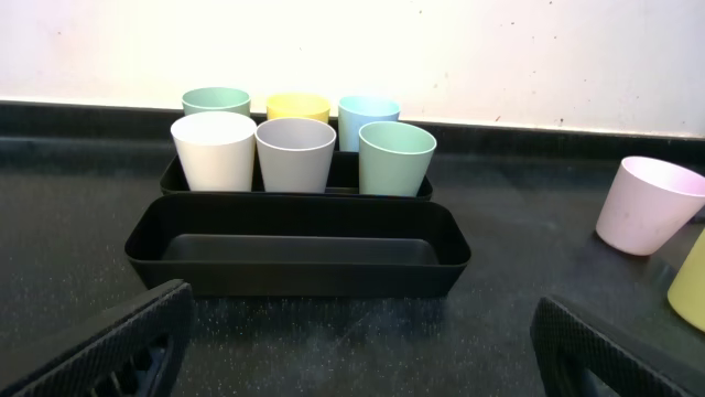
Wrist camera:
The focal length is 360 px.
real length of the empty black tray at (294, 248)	27.7 centimetres
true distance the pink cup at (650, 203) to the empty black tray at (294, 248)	35.1 centimetres
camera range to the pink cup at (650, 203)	34.7 centimetres
